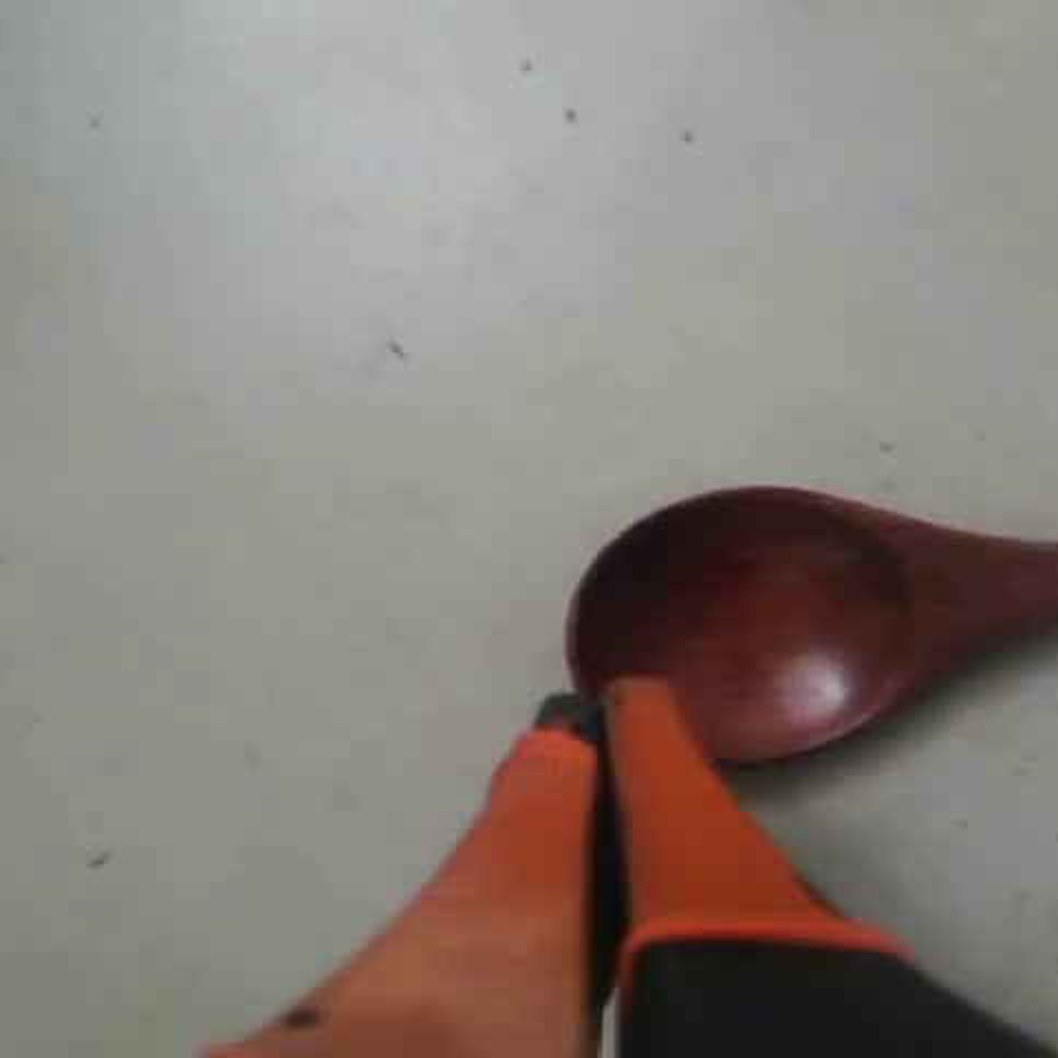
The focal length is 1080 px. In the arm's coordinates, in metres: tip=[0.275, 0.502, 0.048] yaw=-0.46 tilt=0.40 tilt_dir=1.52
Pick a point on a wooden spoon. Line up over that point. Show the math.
Wooden spoon: pixel (776, 611)
Going straight down, the gripper lands at: (653, 700)
Gap right in the image ~ 0.019 m
Gap up in the image ~ 0.016 m
Image right, in the arm's axes = (cos(yaw), sin(yaw)) = (cos(-0.46), sin(-0.46)) = (0.896, -0.444)
Image up, in the arm's axes = (-sin(yaw), cos(yaw)) = (0.444, 0.896)
Move = gap right * image right + gap up * image up = 0.019 * (0.896, -0.444) + 0.016 * (0.444, 0.896) = (0.024, 0.006) m
Goal = tip + move = (0.275, 0.502) + (0.024, 0.006) = (0.299, 0.508) m
Length of the move = sqrt(0.024**2 + 0.006**2) = 0.025 m
Already lined up (within 0.02 m)? 0.025 >= 0.02, so no
